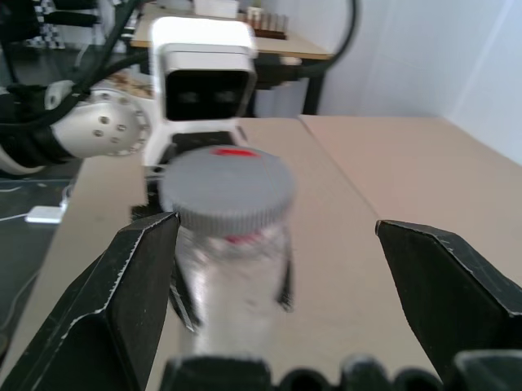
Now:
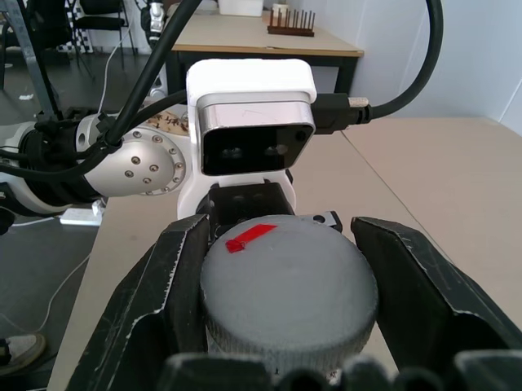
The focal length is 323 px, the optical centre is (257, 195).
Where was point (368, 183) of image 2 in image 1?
[329, 172]
